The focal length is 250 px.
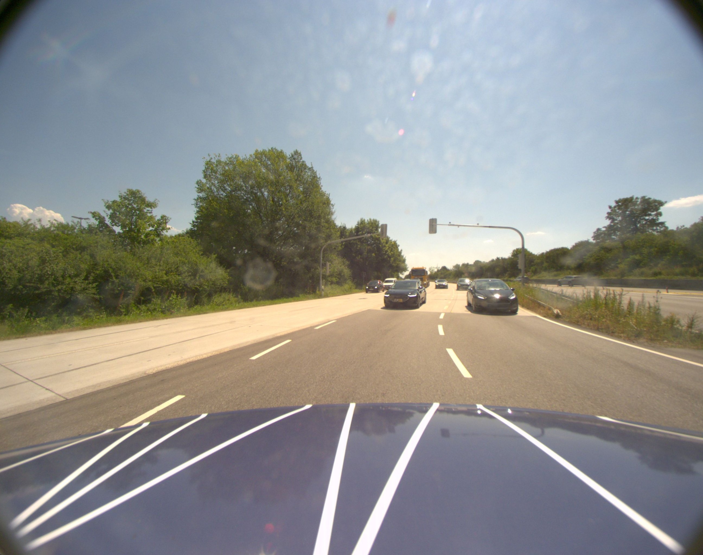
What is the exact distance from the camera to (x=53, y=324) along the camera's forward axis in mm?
8545

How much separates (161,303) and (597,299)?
1949 centimetres

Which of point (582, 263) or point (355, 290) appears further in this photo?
point (582, 263)

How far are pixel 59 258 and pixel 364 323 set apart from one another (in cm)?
1414

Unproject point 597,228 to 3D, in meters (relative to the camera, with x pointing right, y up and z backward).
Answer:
(41.71, 8.80, -42.18)

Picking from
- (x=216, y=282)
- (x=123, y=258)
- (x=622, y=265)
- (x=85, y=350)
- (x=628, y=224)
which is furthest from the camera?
(x=628, y=224)

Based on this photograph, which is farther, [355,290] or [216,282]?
[355,290]

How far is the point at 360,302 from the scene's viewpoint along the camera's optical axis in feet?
56.1

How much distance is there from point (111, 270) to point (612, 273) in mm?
53231

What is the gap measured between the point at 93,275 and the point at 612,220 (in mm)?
65897

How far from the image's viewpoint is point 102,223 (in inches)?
558

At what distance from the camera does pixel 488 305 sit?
434 inches

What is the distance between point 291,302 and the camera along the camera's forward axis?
19.0m

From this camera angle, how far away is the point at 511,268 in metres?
78.0

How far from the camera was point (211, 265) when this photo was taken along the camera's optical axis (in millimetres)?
16909

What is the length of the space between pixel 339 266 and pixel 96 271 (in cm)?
2537

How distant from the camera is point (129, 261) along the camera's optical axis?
41.7 ft

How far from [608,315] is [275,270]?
23248 mm

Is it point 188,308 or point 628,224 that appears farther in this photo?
point 628,224

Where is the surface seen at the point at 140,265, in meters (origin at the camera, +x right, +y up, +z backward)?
(-11.34, 0.78, -13.20)

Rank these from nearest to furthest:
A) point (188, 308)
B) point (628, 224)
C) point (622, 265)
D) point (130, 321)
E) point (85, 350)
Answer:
1. point (85, 350)
2. point (130, 321)
3. point (188, 308)
4. point (622, 265)
5. point (628, 224)

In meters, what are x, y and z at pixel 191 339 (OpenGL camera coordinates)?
(-4.79, -1.76, -7.32)

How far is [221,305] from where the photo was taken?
54.6 ft
